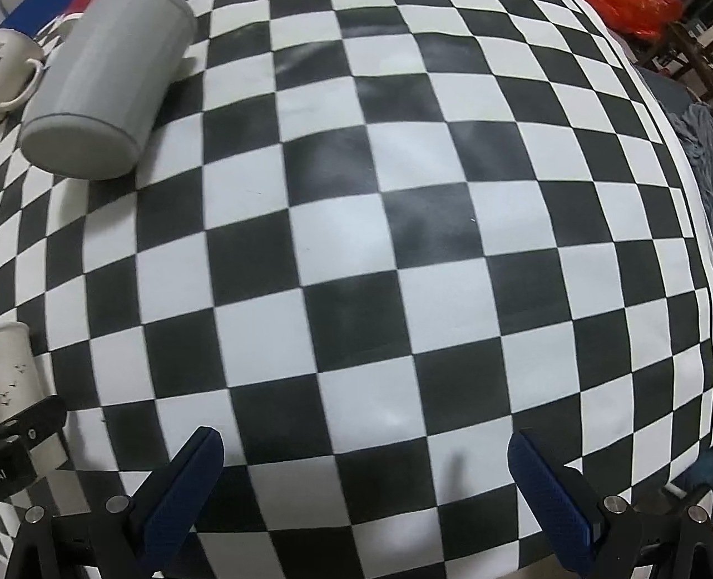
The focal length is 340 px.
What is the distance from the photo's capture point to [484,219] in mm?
156

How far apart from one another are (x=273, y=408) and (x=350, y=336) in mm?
48

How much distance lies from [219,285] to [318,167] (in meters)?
0.073

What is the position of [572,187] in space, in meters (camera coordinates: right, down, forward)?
(0.120, -0.061, 0.160)

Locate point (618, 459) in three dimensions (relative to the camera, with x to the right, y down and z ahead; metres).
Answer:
(0.156, 0.095, 0.140)

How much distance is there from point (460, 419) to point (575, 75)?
9.58 inches

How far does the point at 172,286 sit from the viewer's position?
151 millimetres

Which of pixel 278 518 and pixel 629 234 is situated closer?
pixel 278 518

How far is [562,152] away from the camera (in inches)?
6.38

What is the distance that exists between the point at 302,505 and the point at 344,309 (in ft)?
0.312

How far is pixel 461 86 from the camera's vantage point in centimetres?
16.6

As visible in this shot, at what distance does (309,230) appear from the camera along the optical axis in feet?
0.507

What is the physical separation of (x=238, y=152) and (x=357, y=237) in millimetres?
77

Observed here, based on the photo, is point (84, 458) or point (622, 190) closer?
point (84, 458)

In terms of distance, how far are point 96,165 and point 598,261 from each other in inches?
10.76

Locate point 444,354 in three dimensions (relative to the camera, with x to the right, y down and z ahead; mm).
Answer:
(39, 29, 148)

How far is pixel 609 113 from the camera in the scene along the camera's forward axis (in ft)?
0.551

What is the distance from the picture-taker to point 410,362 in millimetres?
147

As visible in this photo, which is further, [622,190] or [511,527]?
[622,190]

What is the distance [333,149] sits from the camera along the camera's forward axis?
160mm

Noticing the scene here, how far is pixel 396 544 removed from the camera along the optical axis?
0.134 m
